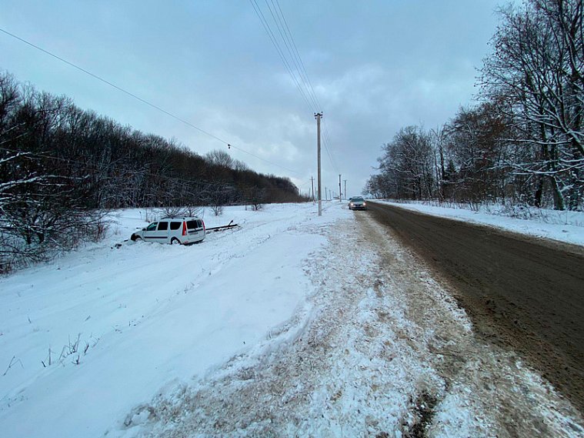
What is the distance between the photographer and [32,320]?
5.34m

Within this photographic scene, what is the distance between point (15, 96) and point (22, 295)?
10645 mm

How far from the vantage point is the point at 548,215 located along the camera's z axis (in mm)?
12203

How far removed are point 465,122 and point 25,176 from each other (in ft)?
110

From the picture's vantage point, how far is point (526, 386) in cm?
217

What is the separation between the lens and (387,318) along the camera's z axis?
3.46 m

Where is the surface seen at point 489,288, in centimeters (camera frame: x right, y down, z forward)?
(390, 137, 448)

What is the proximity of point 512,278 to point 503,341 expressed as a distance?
300 centimetres

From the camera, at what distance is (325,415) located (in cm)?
198

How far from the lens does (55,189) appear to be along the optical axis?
37.2 ft

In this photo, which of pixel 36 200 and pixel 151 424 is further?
pixel 36 200

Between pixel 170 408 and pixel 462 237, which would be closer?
pixel 170 408

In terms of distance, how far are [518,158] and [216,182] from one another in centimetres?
4922

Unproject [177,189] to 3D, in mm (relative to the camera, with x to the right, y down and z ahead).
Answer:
(-20534, -5237, 40719)

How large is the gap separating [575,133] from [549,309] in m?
14.3

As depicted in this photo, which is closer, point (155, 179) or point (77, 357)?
point (77, 357)

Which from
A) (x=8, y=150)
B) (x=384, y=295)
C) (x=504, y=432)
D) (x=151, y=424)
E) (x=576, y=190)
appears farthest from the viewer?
(x=576, y=190)

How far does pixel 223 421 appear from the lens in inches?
78.9

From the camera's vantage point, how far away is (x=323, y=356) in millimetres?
2727

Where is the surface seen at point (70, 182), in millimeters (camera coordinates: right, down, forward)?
(-11803, -1967, 12109)

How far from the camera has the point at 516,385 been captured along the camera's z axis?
219 cm

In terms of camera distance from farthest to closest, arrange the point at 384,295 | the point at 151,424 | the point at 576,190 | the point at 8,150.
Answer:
the point at 576,190, the point at 8,150, the point at 384,295, the point at 151,424

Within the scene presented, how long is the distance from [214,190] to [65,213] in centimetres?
3925
